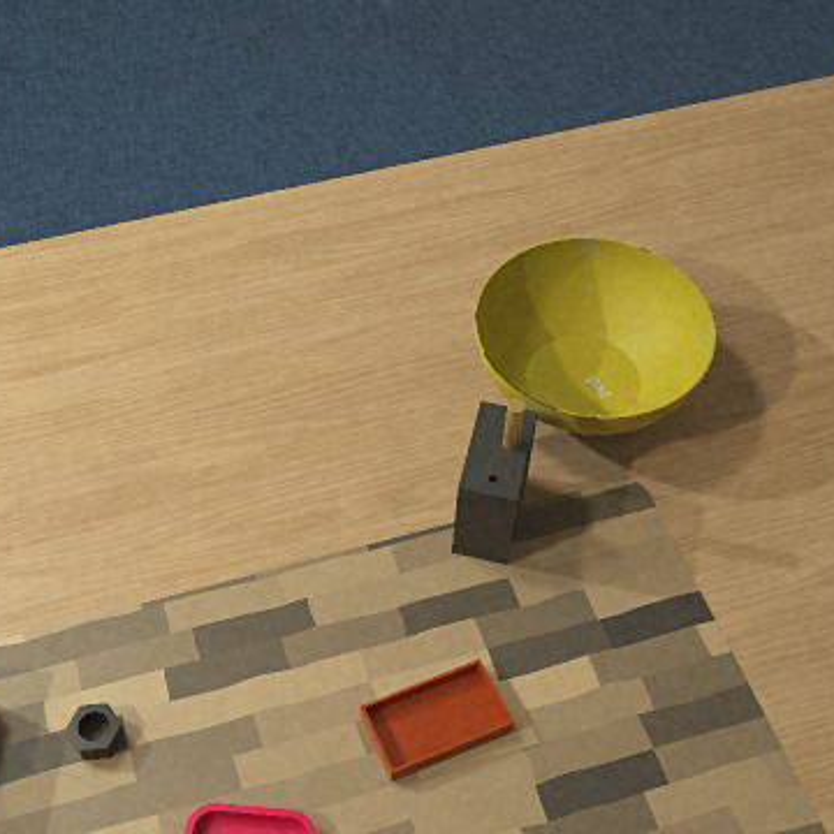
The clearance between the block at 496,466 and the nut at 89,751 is 21.2 cm.
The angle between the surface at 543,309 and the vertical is 45 deg.
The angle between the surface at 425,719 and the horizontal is 0 deg.
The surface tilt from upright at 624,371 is 89 deg.
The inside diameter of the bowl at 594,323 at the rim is 14.2 cm.
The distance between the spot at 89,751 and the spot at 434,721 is 18.3 cm.
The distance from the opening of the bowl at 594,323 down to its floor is 5.3 cm.
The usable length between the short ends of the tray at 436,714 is 6.7 cm.
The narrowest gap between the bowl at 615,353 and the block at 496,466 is 1.2 cm.
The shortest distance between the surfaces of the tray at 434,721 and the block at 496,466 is 6.9 cm.
